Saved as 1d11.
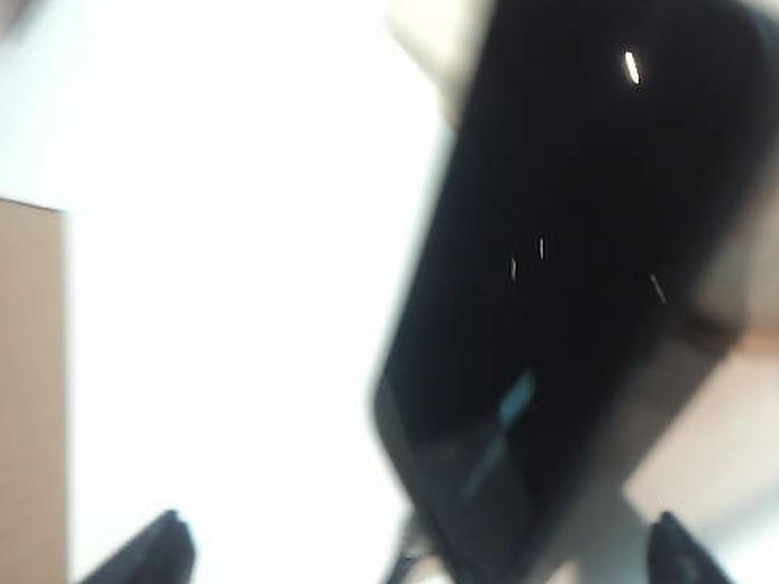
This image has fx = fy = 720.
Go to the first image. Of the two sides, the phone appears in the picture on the right.
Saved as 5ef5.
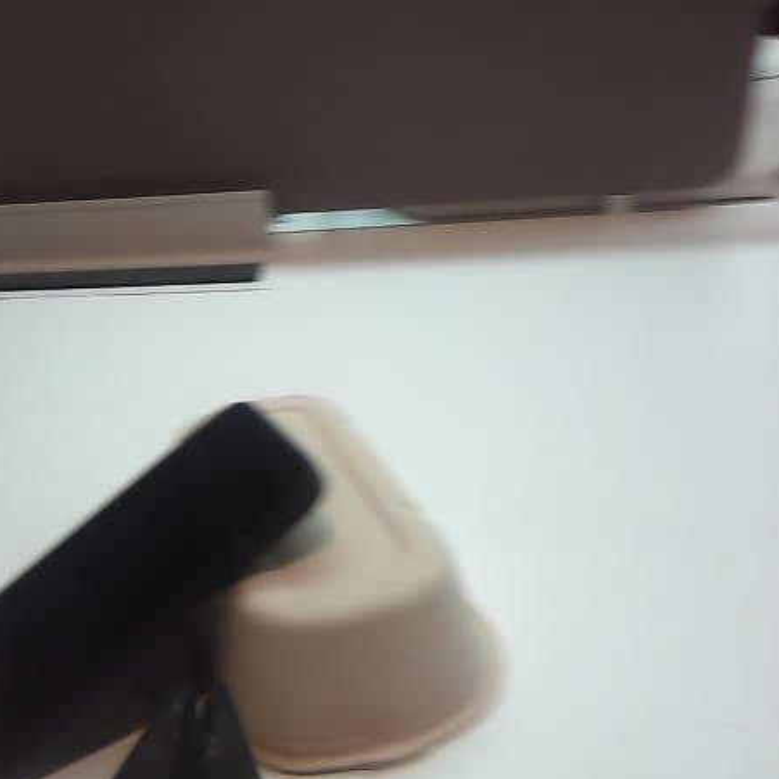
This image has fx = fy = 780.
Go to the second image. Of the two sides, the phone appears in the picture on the left.
